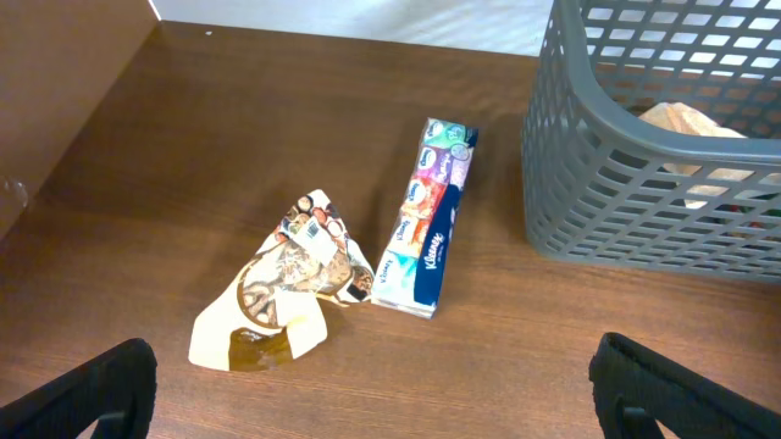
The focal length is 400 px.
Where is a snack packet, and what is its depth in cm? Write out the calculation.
Pixel: (259, 327)
Opposite edges: (228, 370), (346, 233)
Size in the image = sqrt((346 - 228)^2 + (370 - 233)^2) = 181 px
Physical size ≈ 19.1 cm
Distance from the camera = focal length * physical size / size in the image = 400 * 19.1 / 181 = 42.2 cm
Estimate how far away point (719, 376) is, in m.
0.44
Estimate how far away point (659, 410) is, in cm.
7.6
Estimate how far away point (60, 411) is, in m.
0.07
